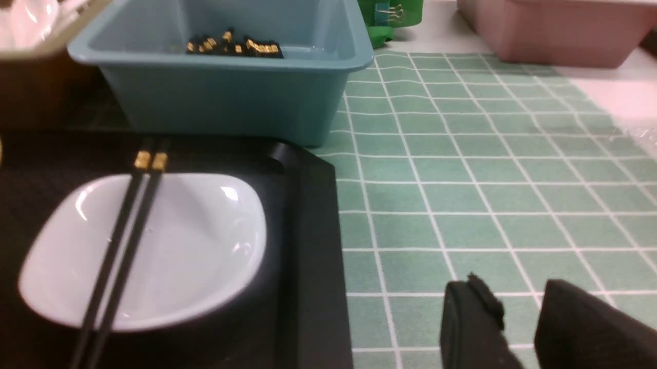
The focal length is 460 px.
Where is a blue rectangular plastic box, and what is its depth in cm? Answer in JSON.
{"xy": [230, 98], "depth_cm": 36.8}
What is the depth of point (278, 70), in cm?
34.2
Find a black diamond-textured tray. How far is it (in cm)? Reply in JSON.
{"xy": [313, 246], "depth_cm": 28.6}
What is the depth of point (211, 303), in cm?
23.9
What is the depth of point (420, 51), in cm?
62.4
